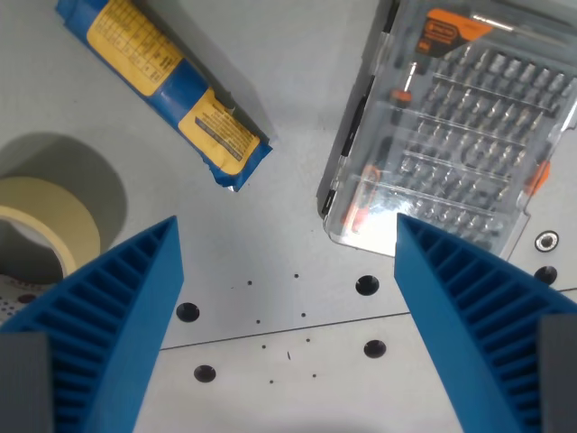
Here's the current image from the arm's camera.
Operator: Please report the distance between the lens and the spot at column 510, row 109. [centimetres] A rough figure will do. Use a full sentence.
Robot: The distance between the lens and the spot at column 510, row 109 is 34 cm.
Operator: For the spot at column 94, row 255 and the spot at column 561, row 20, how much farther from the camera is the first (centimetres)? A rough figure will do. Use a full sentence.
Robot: Subtracting the depth of the spot at column 561, row 20 from that of the spot at column 94, row 255 gives 6 cm.
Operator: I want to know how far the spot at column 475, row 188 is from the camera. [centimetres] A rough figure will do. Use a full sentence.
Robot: From the lens, the spot at column 475, row 188 is about 37 cm away.
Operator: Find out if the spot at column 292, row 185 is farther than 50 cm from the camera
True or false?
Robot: false
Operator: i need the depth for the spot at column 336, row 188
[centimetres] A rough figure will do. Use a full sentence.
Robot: Measured from the camera, the spot at column 336, row 188 is 37 cm away.
